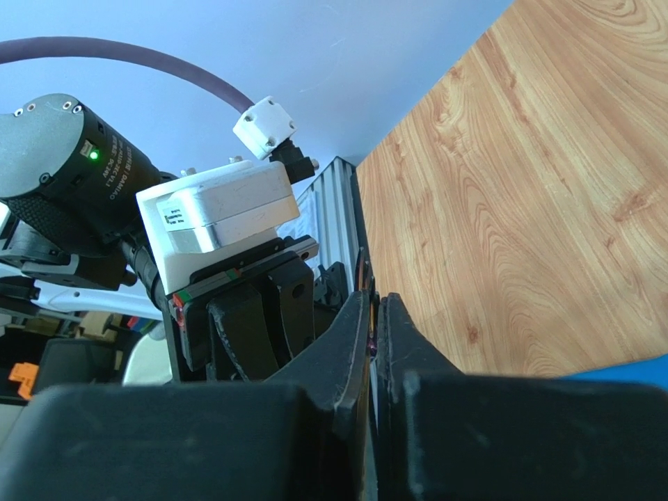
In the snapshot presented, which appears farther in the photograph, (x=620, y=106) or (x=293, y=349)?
(x=620, y=106)

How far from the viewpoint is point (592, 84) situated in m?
0.379

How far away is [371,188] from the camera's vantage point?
0.635m

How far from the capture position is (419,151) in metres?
0.568

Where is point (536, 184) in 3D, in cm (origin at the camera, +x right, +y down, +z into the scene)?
(18.7, -6.1, 39.8)

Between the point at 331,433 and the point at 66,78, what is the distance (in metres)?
0.724

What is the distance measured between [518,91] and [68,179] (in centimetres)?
42.0

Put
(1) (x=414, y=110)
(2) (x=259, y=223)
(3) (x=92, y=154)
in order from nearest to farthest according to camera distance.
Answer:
(2) (x=259, y=223), (3) (x=92, y=154), (1) (x=414, y=110)

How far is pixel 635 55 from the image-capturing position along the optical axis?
353 mm

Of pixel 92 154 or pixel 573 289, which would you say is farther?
pixel 573 289

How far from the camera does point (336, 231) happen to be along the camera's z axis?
2.205 ft

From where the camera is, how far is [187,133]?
0.706 metres

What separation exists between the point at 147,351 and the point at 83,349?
2.123 meters

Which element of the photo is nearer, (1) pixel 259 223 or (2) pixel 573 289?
(1) pixel 259 223

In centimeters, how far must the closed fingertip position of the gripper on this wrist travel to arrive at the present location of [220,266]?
8.9

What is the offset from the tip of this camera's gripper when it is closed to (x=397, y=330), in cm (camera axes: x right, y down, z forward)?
(0.2, 0.2, -4.5)

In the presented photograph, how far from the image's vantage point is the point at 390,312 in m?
0.119

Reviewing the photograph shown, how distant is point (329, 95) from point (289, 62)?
74 mm

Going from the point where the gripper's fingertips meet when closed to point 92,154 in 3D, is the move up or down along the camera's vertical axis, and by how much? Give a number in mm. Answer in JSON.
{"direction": "up", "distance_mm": 60}

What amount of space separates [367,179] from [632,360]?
1.433 feet

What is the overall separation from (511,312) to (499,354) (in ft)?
0.125

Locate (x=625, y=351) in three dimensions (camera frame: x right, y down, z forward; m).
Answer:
(0.200, 0.069, 0.290)

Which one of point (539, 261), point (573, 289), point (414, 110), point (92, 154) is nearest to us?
point (92, 154)

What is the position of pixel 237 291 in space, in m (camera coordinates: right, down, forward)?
(-0.042, 0.018, 0.205)

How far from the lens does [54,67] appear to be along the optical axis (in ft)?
2.022

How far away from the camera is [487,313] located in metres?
0.398

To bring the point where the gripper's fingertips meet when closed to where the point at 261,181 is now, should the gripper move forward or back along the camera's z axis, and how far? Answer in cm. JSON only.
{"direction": "forward", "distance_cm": 2.3}
